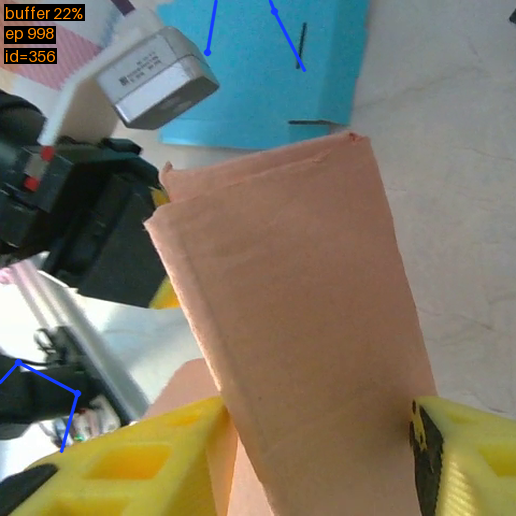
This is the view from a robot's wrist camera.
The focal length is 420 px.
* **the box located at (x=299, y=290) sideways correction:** left: 0.5 centimetres
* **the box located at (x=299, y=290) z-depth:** 8.5 centimetres
